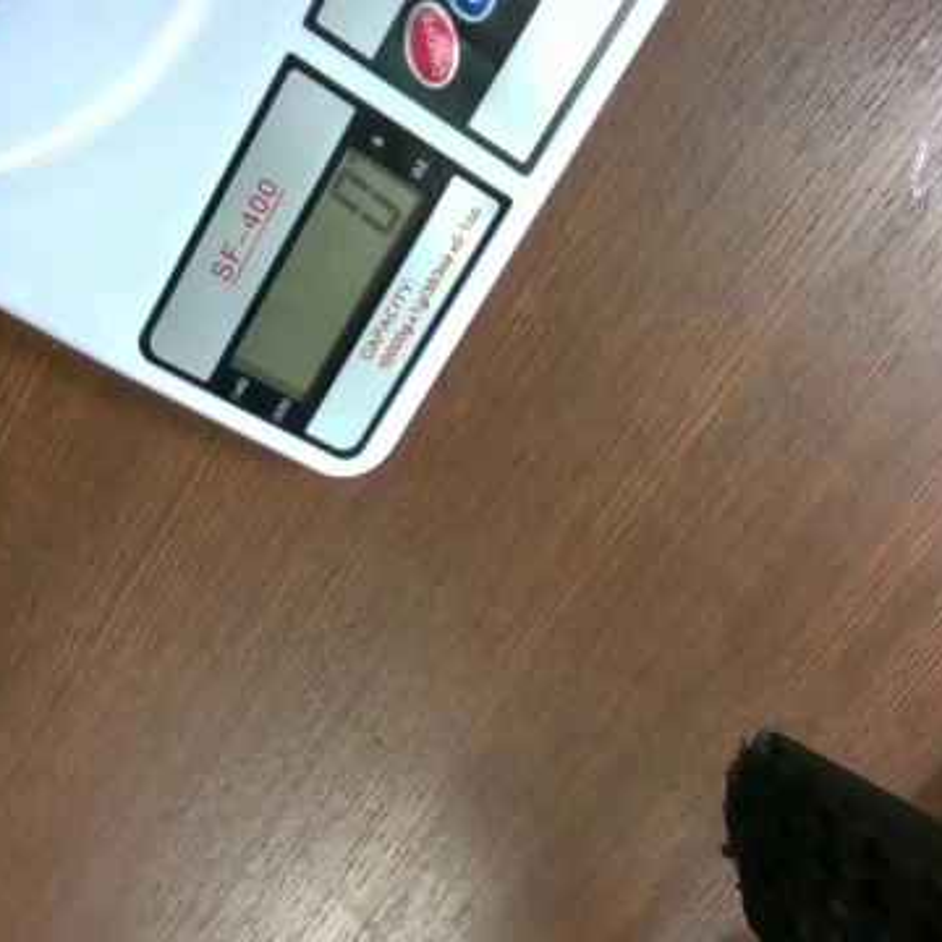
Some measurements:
### Estimate the distance from the camera to the display at (365, 210). In cm, please. Digits only.
17.9

### Determine the length of the display at (365, 210). In cm, please. Digits only.
5.2

### Grasp planning: width of the display at (365, 210) (cm)? Digits only.
1.8

